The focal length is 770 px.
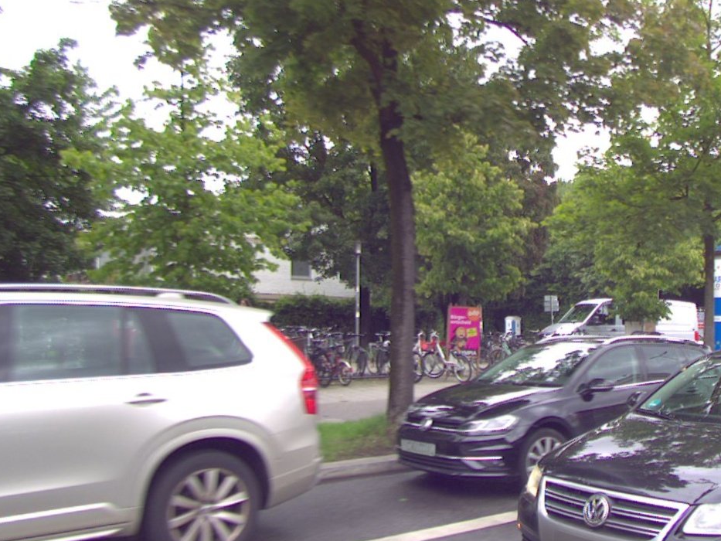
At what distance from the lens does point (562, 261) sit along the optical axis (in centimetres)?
6179

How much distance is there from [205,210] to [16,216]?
8069 millimetres

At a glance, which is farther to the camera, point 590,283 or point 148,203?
point 590,283

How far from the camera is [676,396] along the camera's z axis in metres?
5.12

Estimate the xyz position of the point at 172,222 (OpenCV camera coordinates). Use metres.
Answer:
(-3.26, -0.80, 14.22)

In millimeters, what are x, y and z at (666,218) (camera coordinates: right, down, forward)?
(5463, -916, 13230)

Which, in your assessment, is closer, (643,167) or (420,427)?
(420,427)

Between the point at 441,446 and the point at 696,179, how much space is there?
7.13m

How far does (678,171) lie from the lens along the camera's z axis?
42.0 feet

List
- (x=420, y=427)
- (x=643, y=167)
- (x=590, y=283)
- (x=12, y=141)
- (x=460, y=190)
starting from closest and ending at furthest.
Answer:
(x=420, y=427)
(x=643, y=167)
(x=460, y=190)
(x=12, y=141)
(x=590, y=283)

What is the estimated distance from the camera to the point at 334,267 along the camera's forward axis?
30.7 m

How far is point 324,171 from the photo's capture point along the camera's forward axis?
93.2 ft

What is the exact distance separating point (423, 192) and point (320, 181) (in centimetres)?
874

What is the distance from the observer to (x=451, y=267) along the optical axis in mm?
18936

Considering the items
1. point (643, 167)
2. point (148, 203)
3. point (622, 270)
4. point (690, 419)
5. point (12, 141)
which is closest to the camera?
point (690, 419)

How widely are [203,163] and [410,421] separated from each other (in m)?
8.66

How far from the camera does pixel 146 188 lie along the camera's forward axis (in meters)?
15.8

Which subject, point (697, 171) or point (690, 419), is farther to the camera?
point (697, 171)

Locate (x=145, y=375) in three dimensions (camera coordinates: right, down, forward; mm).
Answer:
(-1324, 639, 4967)

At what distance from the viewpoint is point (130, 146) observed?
46.5ft

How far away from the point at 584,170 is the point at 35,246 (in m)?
15.1

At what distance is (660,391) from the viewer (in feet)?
16.8

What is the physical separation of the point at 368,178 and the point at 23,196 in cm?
1298
